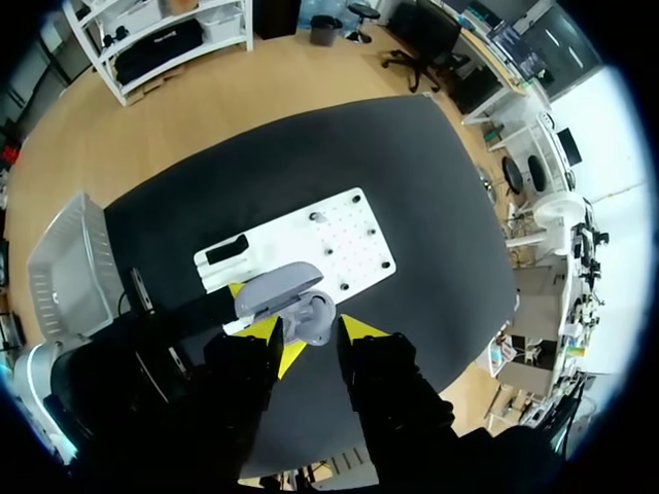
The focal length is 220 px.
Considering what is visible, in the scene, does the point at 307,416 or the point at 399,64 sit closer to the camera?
the point at 307,416

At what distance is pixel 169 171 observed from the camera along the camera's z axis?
1.038ft

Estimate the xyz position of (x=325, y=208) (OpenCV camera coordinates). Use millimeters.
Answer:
(14, -51, 351)

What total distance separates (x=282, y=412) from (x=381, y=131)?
1.897ft

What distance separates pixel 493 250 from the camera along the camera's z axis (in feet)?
1.398

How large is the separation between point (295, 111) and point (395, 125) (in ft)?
3.352

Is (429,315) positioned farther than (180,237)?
Yes

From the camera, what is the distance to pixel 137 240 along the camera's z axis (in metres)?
0.290

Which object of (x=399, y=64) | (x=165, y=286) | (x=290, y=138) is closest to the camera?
(x=165, y=286)

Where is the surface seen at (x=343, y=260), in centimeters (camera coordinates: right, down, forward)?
(4.2, 3.4, 34.4)

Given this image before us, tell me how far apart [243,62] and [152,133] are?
34.24 inches

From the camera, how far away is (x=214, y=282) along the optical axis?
11.93 inches

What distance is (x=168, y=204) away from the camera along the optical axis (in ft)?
1.017

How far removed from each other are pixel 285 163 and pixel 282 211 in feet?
0.286

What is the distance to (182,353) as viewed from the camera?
0.279 meters

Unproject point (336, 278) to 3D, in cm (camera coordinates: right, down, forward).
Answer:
(3.0, 6.1, 33.8)

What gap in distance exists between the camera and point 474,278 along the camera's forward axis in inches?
15.75

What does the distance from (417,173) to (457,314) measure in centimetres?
31.5

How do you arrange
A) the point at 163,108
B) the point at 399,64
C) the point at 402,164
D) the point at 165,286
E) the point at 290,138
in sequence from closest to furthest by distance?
the point at 165,286
the point at 290,138
the point at 402,164
the point at 163,108
the point at 399,64

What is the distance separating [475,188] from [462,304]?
28.7 cm

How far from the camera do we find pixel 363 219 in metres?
0.360

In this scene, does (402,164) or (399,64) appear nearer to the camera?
(402,164)

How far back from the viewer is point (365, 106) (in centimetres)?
40.5
